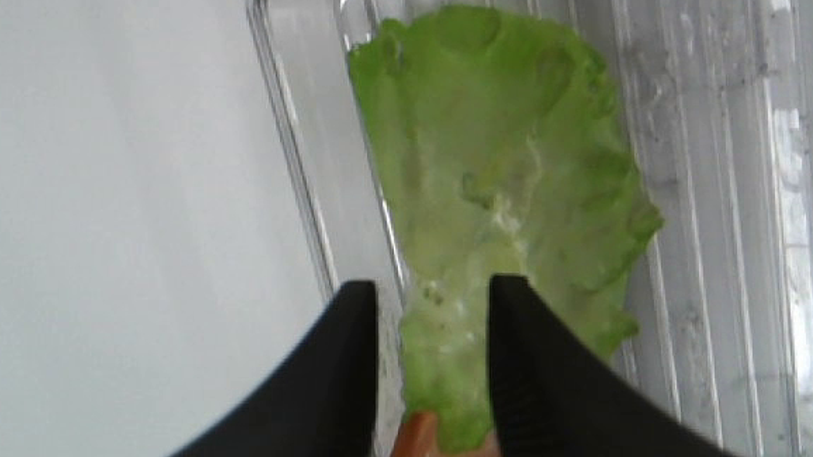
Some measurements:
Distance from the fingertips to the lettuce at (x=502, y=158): two inches.
